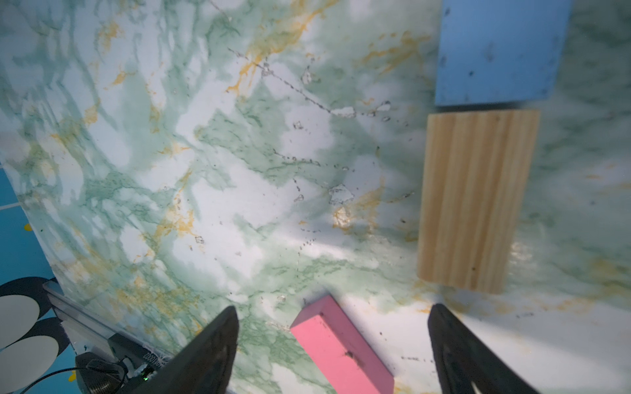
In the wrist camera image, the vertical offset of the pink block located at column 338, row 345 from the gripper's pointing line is 3.2 cm down.
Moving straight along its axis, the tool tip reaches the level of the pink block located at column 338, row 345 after 0.8 cm.
